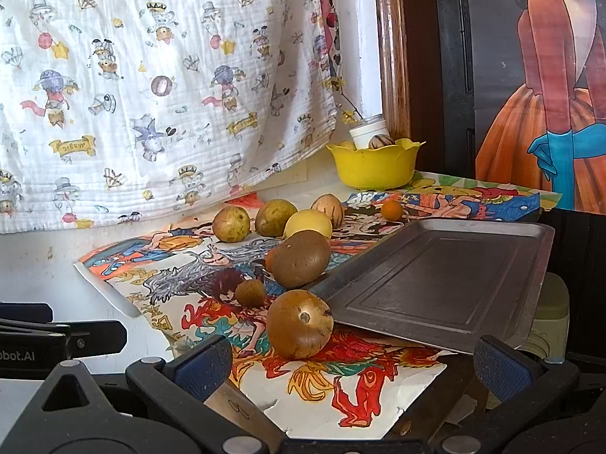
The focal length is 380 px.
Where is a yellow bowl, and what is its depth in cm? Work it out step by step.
Pixel: (388, 166)
Edge pixels: (337, 167), (415, 163)
Size in the image = sqrt((415 - 337)^2 + (167 - 163)^2) = 78 px
True size: about 16.7 cm
Distance = focal length * true size / size in the image = 380 * 16.7 / 78 = 81.4 cm
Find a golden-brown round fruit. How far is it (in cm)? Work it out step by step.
Pixel: (299, 319)
Edge pixels: (288, 292), (310, 356)
Size in the image = sqrt((310 - 288)^2 + (356 - 292)^2) = 68 px
True size: about 4.8 cm
Distance = focal length * true size / size in the image = 380 * 4.8 / 68 = 26.8 cm
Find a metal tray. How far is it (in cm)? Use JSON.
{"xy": [444, 283], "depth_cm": 36.0}
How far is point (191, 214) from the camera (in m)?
0.62
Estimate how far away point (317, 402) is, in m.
0.20
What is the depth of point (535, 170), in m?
0.94
